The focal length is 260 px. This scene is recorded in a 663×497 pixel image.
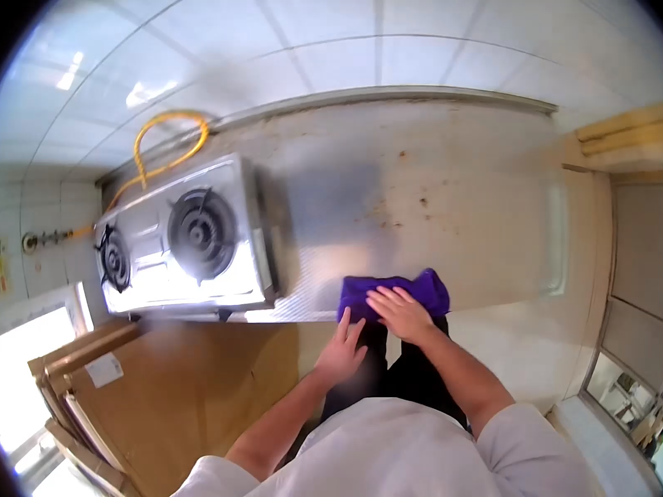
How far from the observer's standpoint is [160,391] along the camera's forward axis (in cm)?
60.5

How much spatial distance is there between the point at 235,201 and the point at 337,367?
0.42 m

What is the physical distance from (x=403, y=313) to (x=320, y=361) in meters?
0.21

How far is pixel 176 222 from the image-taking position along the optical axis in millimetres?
564

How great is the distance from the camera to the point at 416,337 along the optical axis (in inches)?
20.15

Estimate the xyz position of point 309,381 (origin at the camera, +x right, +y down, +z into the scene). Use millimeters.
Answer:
(-48, 270, 470)

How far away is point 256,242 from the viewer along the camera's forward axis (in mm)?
552

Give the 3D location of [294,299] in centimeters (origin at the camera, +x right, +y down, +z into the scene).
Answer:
(-17.8, 24.2, 120.5)

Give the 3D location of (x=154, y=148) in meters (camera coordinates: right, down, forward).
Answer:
(-0.580, -0.331, 0.639)

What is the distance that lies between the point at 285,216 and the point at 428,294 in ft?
1.31

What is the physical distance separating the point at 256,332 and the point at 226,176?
71.6 centimetres

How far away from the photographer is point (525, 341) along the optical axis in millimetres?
1871

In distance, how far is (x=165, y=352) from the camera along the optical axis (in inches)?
24.59

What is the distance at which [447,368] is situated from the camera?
411mm

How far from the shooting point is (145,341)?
2.028 feet

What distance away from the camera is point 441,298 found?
576 millimetres
